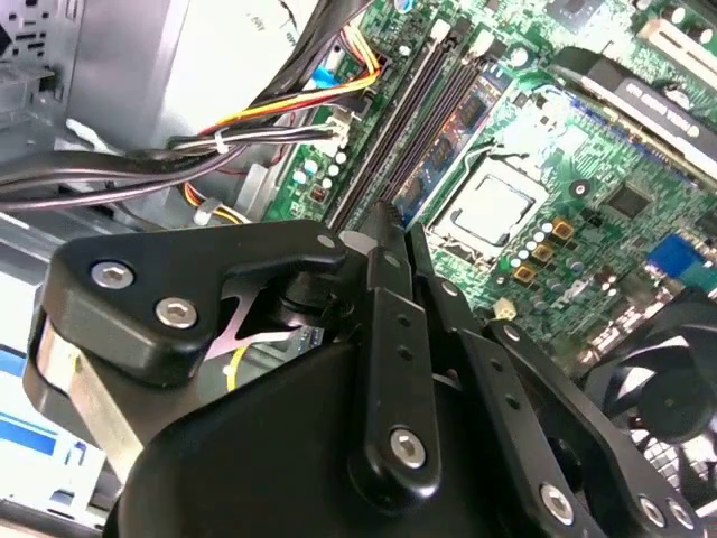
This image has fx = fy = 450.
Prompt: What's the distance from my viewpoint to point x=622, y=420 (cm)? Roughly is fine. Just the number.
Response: 24

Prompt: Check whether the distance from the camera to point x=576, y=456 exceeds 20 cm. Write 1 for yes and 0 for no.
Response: 0

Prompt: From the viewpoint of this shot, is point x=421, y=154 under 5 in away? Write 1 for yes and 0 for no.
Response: 0

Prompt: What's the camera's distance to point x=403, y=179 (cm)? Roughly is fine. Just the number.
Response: 26

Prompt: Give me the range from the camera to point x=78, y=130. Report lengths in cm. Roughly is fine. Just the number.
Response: 22

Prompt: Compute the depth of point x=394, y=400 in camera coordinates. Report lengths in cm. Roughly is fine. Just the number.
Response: 7

